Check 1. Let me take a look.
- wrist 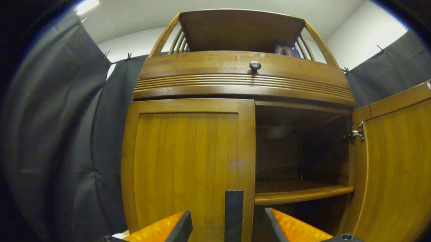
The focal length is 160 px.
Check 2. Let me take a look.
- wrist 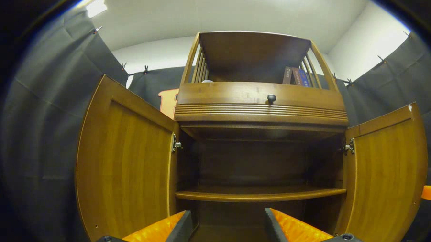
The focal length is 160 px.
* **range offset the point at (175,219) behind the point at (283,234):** 45 mm.
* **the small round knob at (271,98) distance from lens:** 406 mm.
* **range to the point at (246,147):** 707 mm.
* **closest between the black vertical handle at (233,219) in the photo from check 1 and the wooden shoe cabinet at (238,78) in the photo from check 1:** The black vertical handle.
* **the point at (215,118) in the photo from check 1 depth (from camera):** 292 mm.
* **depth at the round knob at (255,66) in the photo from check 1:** 306 mm.
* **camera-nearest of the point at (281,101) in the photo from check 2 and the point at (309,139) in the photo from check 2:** The point at (281,101) in the photo from check 2.
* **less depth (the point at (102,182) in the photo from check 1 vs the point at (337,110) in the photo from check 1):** The point at (337,110) in the photo from check 1.
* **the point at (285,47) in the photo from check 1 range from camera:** 585 mm.
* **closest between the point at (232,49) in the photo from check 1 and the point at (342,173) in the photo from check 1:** The point at (342,173) in the photo from check 1.
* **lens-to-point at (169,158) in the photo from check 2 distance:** 364 mm.
